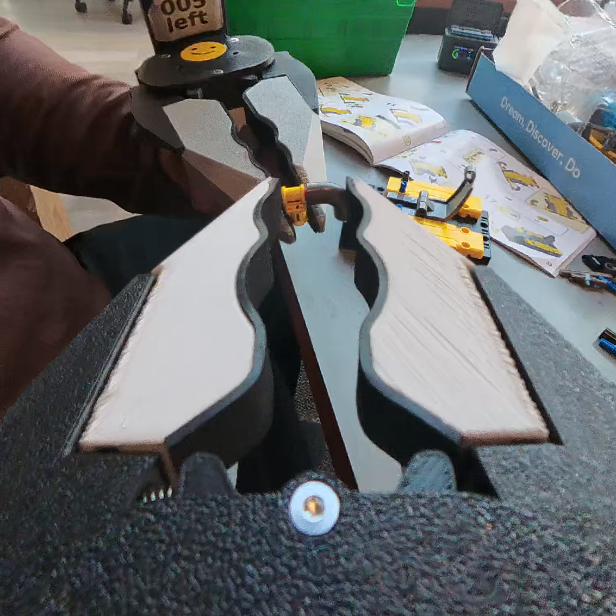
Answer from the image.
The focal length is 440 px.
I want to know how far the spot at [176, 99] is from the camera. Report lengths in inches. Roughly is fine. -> I'd say 8in.
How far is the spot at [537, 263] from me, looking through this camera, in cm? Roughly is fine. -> Roughly 33cm.
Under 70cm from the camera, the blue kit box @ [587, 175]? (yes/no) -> Yes
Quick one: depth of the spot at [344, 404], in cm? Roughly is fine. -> I'd estimate 24cm.
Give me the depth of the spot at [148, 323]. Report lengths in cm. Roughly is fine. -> Its depth is about 8cm.
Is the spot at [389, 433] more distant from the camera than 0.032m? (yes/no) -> Yes
